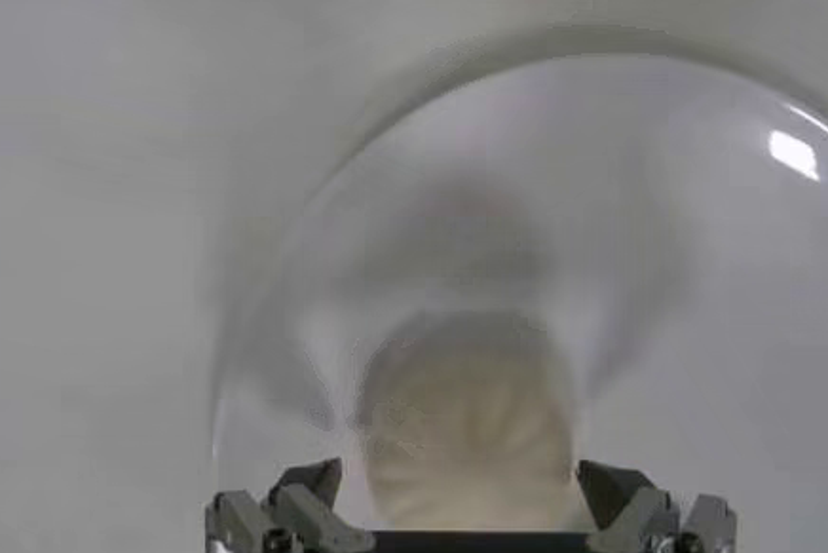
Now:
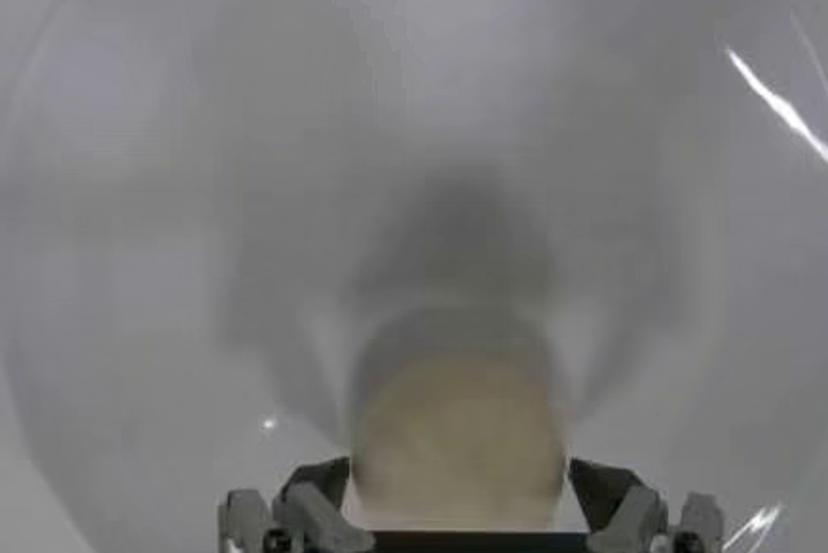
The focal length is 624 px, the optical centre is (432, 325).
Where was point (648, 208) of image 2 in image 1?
[784, 385]
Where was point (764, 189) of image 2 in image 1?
out of view
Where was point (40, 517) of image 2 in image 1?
out of view
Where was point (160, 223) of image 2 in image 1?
[349, 421]
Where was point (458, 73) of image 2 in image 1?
[611, 273]
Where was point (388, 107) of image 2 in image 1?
[549, 306]
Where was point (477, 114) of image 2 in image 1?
[628, 309]
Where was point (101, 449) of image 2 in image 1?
out of view
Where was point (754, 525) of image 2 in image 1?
out of view
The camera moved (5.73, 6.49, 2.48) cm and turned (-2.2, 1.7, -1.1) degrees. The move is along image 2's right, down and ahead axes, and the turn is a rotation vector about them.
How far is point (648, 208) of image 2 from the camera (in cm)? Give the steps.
Match in image 1: (784, 385)
Lens distortion: small
Without the rotation = (784, 385) rotated by (2.2, -1.7, 1.1) degrees = (758, 367)
Disparity in y = 367 − 208 = 159 px
Pixels from centre = 367 − 325 = 42 px
Depth = (focal length × move down − pixels from centre × move ahead) ÷ disparity = (624 × 6.49 − 42 × 2.48) ÷ 159 = (4049.76 − 104.16) ÷ 159 = 3945.6 ÷ 159 = 24.8 cm
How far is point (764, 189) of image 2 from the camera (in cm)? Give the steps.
Match in image 1: out of view, so can't triangulate
Depth ≈ 24.0 cm
